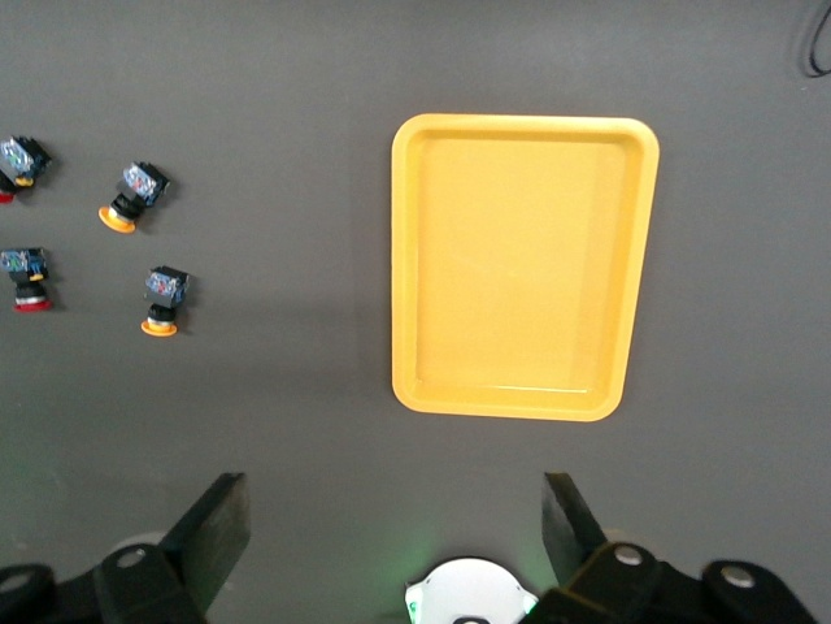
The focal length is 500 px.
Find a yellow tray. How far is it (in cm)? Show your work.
Position in the image: (521, 213)
Endpoints: (518, 416), (526, 117)
Apparent span = sqrt((526 - 518)^2 + (416 - 117)^2) = 299 px
Real span ≈ 33.3 cm
Depth = focal length * real span / apparent span = 500 * 33.3 / 299 = 55.7 cm
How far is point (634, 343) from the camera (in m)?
0.585
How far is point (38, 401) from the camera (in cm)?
69.1
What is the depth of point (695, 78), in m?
0.496
